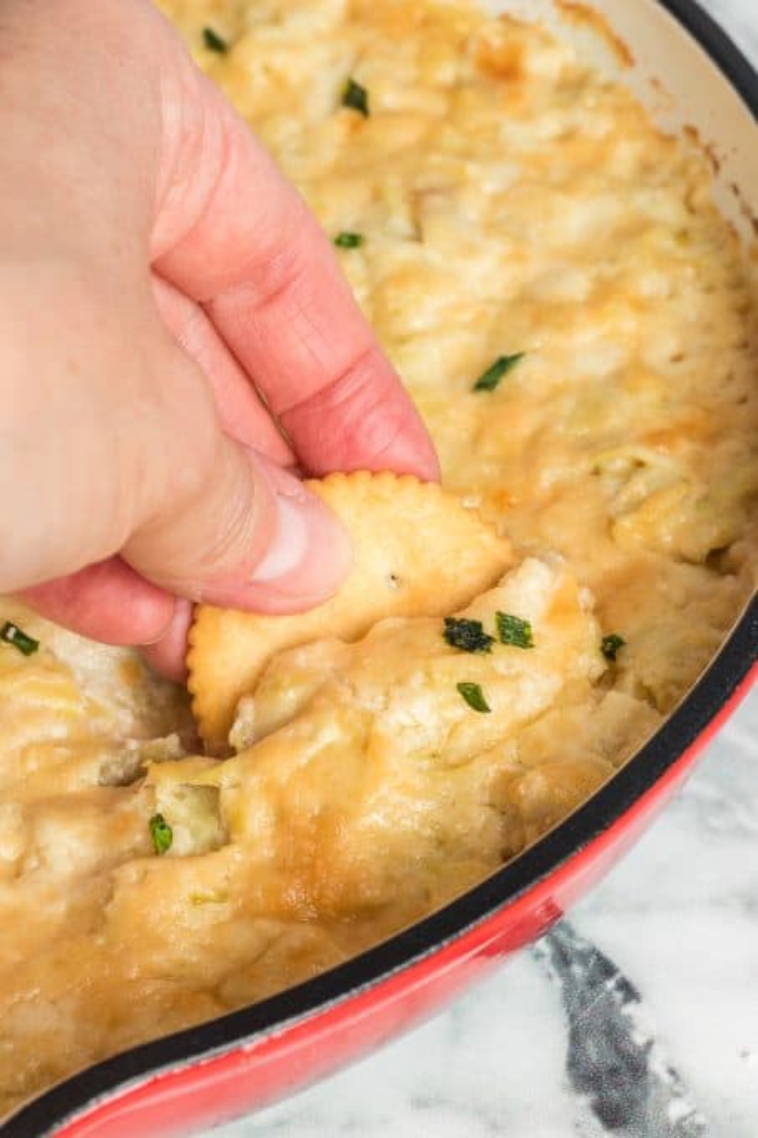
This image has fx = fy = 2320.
1. Along the viewing direction, how far away is the golden brown cracker seen at [379, 586] (cm)? Round it. Answer in JSON.
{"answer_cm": 31}
2. What would a ruler say the golden brown cracker seen at [379, 586] is, lengthwise (cm)? Round it. Answer in JSON.
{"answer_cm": 4}
